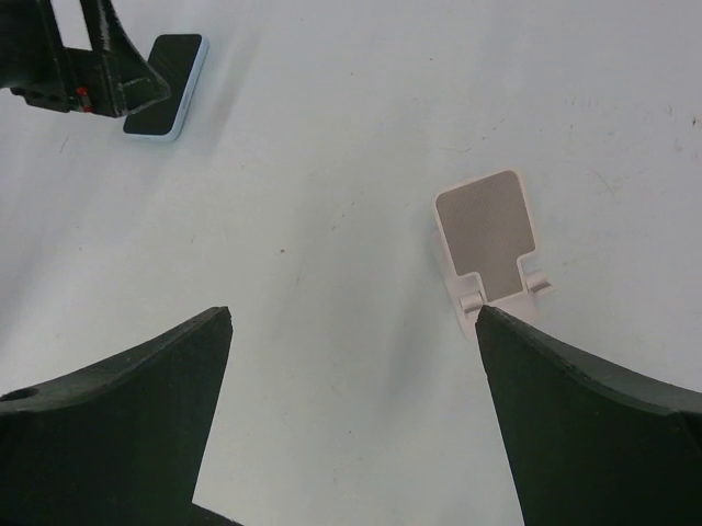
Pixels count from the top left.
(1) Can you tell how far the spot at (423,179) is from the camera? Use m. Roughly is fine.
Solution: 0.43
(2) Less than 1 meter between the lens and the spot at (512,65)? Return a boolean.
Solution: True
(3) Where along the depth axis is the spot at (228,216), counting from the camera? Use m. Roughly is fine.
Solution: 0.46
